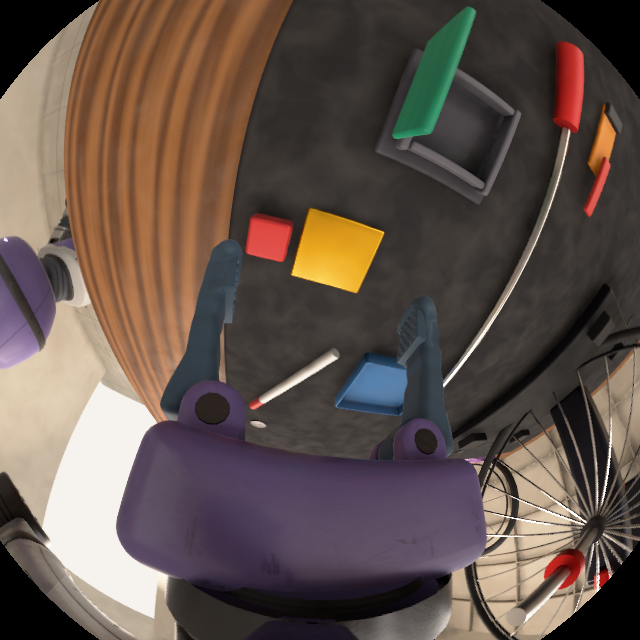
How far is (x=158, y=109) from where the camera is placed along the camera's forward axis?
0.138m

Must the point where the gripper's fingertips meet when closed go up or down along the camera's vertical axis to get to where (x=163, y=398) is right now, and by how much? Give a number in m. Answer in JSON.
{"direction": "down", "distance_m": 0.041}

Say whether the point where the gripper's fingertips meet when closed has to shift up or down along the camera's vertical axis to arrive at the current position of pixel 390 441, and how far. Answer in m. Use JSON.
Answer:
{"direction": "down", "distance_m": 0.061}

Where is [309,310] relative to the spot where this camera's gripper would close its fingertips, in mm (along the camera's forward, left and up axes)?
(158, 18, -8)

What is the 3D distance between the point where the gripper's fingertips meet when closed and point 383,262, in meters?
0.133

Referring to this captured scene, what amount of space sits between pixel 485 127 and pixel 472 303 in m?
0.218

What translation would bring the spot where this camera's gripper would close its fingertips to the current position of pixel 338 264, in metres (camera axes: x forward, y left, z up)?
(0.107, -0.015, 0.039)

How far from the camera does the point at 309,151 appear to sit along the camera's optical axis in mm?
172

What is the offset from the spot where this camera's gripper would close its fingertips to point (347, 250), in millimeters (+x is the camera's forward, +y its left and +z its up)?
(96, -24, 51)

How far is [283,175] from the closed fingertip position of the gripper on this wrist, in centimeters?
13.3

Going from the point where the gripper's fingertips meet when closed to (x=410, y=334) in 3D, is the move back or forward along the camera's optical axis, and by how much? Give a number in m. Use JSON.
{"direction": "back", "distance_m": 0.018}

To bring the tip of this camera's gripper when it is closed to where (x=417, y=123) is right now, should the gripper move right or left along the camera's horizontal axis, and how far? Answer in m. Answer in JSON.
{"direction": "right", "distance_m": 0.043}

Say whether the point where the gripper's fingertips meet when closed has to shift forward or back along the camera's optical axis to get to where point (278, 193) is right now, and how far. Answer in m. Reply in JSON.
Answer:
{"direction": "forward", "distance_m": 0.066}

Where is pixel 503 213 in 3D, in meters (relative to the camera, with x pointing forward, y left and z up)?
(0.185, -0.204, 0.119)

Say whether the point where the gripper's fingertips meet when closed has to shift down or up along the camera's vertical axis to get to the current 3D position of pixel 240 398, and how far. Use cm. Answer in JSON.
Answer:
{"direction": "down", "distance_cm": 4.1}

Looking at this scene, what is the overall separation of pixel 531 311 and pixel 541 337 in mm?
98

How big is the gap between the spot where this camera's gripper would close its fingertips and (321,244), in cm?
10.9

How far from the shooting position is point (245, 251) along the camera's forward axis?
0.242 metres

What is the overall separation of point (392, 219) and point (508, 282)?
17.7cm

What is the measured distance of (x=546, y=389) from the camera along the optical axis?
1.147ft
